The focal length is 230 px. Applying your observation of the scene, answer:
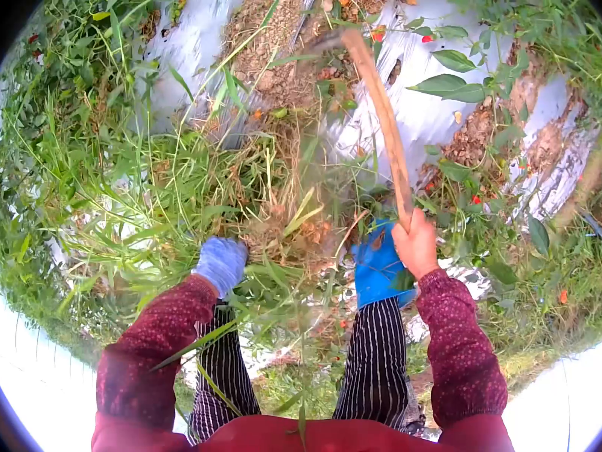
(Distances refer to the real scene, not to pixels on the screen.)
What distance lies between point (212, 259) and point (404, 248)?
33.3 centimetres

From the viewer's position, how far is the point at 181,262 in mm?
397

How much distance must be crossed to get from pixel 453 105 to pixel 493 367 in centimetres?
47.7

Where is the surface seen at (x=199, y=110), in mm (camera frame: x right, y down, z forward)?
(-221, -243, 415)

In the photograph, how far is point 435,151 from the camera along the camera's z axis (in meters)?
0.41

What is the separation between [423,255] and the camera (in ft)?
1.09

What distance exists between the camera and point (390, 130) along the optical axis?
317 mm

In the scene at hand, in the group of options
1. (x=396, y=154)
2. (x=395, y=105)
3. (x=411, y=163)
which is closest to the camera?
(x=396, y=154)

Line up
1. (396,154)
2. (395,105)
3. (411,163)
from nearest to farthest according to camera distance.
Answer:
(396,154) → (395,105) → (411,163)

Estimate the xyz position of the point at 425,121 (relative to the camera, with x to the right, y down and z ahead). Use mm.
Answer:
(247, -211, 381)

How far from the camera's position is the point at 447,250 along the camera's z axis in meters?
0.39

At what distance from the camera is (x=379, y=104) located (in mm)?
302

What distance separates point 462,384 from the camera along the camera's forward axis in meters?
0.19

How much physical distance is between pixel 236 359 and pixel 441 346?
1.300ft

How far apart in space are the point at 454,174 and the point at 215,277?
405 mm

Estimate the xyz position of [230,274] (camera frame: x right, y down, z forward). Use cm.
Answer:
(-12.4, 8.4, 38.7)

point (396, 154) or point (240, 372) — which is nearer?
point (396, 154)

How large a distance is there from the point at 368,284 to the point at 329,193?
21.6 cm

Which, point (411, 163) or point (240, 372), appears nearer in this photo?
point (240, 372)

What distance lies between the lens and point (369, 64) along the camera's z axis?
277 millimetres

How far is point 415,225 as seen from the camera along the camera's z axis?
1.145ft

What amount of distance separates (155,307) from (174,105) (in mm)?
405

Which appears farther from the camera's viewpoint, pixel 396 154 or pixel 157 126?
pixel 157 126
